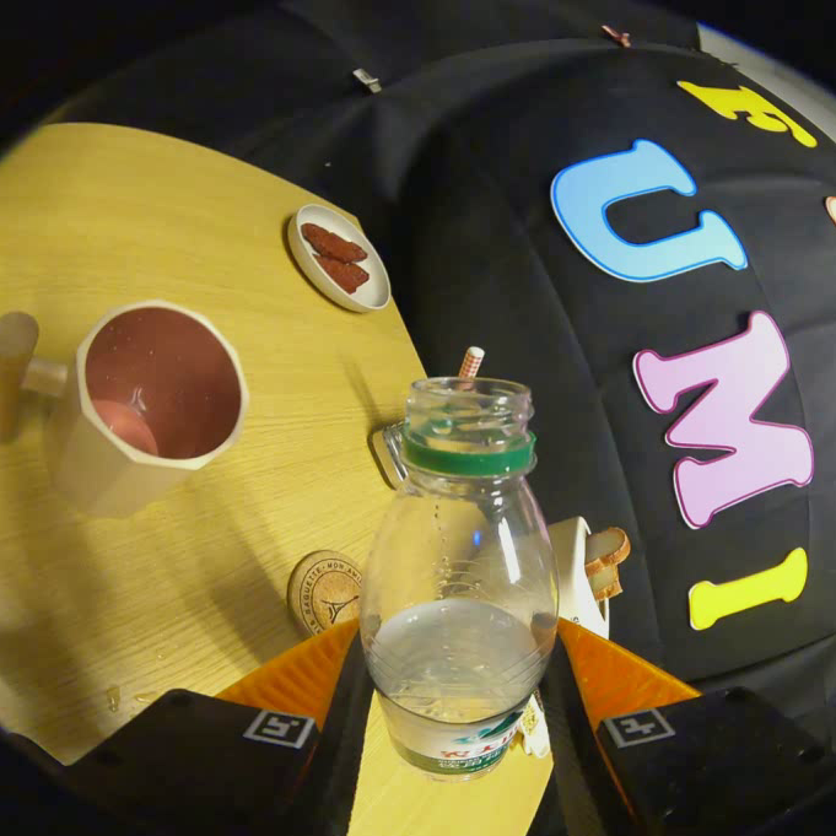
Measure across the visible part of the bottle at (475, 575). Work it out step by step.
Real span ≈ 5.0 cm
Endpoints: (367, 575), (556, 575)
Span in pixels = 556 − 367 = 189 px
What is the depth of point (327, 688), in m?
0.089
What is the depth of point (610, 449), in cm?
63.5
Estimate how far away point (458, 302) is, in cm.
63.7
